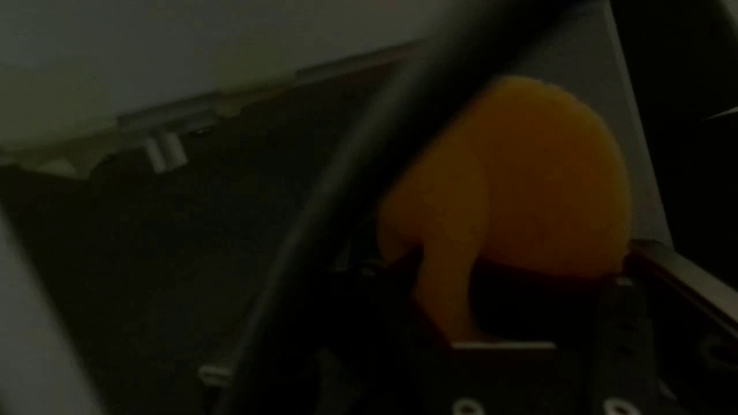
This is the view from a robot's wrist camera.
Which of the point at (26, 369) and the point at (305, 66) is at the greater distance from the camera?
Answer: The point at (305, 66)
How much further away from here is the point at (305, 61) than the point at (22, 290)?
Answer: 4.4 cm
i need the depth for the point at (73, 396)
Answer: 10.4 cm
